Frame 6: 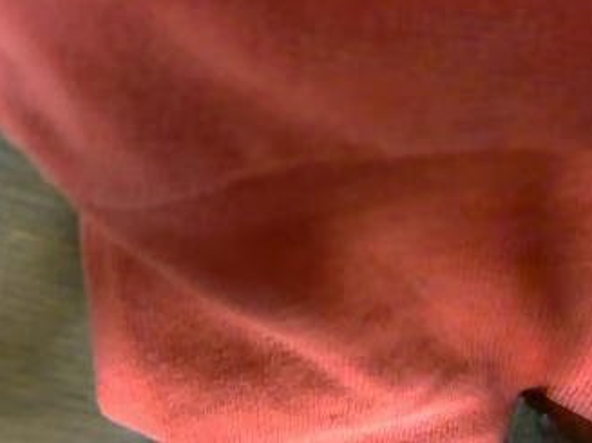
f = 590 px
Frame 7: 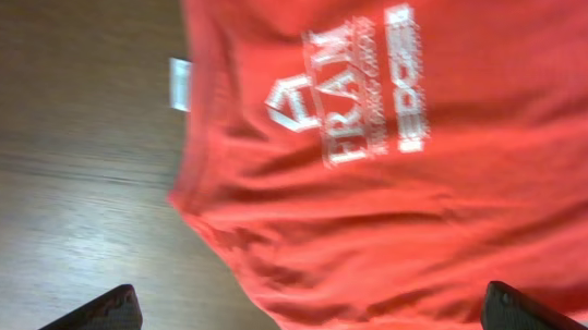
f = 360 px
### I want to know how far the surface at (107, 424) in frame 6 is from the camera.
9.6 cm

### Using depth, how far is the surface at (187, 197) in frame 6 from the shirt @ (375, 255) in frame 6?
2.6 cm

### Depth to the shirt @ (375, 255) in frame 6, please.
8.0 cm

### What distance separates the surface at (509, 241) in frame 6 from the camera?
8.0 cm

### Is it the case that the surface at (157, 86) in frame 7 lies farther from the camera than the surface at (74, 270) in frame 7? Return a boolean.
false

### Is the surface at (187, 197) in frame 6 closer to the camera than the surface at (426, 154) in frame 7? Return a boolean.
true

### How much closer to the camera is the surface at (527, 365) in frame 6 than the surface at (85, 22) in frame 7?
14.8 cm

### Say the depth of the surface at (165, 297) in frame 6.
8.3 cm

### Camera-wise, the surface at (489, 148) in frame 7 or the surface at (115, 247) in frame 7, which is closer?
the surface at (489, 148) in frame 7

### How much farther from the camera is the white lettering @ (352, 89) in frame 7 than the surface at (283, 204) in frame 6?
16.1 cm

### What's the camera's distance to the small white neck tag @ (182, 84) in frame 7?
24.9 cm

